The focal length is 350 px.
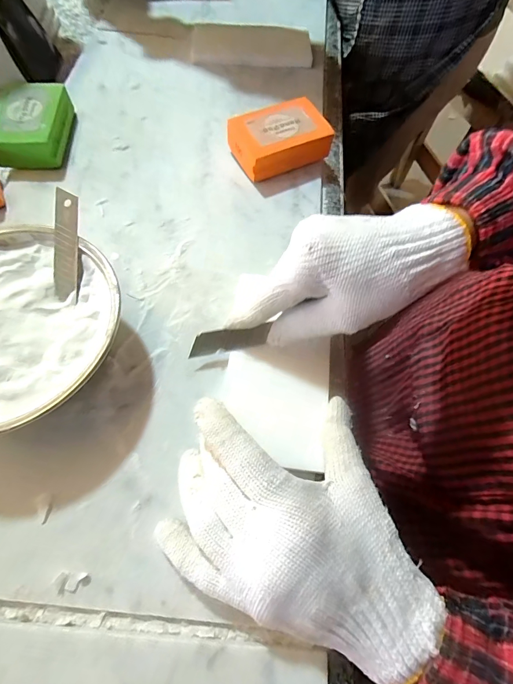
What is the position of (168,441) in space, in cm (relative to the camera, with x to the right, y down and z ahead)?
(-6.1, 6.9, 24.3)

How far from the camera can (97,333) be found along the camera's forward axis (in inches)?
9.22

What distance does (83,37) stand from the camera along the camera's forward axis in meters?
0.484

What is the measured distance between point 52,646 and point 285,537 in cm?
14.7

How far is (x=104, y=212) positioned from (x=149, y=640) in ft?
1.083

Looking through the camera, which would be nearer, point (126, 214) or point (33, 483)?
point (33, 483)

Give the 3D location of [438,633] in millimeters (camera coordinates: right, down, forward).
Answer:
(87, 141, 169)

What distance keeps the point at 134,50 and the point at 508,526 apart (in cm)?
66.9

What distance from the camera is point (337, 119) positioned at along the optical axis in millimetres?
427

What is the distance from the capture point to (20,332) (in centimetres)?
22.5

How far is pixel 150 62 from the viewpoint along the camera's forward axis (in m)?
0.439

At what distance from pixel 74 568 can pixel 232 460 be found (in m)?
0.119

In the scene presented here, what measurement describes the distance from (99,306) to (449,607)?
0.268m

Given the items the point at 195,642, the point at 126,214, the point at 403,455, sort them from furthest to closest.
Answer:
the point at 403,455, the point at 126,214, the point at 195,642

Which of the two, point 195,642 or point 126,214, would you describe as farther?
point 126,214

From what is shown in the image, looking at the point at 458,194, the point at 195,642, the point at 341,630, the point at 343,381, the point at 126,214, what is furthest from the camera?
the point at 126,214

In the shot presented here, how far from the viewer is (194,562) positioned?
0.642 ft

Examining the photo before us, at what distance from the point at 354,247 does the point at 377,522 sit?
0.507ft

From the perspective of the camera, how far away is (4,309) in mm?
229

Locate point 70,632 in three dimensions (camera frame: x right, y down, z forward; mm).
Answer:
(-104, 163, 196)

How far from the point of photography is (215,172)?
1.190ft

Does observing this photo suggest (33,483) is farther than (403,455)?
No

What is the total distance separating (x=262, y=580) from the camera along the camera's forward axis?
0.561ft
